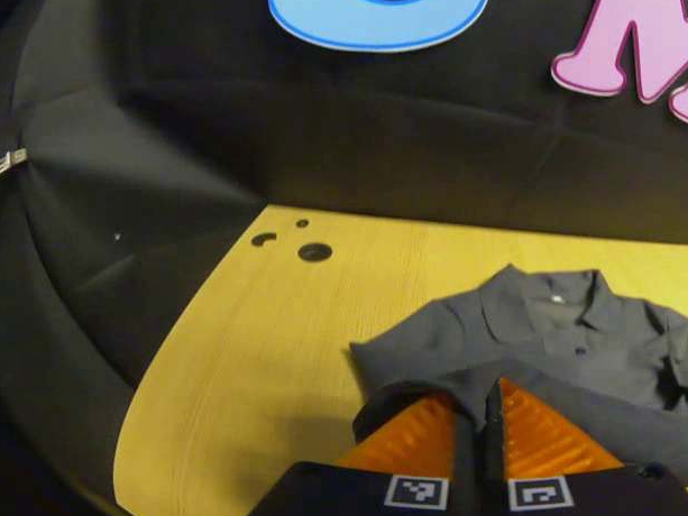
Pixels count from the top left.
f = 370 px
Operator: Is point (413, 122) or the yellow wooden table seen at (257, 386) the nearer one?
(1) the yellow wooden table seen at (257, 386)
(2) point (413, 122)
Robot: (1)
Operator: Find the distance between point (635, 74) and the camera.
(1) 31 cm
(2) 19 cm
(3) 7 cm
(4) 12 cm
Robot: (1)
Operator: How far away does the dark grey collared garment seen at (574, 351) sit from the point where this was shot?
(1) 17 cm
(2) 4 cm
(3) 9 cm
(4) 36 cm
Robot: (4)
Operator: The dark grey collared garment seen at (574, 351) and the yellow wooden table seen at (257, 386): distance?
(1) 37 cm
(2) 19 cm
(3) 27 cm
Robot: (1)
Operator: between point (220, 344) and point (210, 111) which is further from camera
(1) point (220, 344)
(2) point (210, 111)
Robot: (2)
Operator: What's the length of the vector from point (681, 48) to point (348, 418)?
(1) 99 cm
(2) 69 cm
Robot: (2)
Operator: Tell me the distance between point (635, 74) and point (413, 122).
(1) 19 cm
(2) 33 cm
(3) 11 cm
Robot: (2)
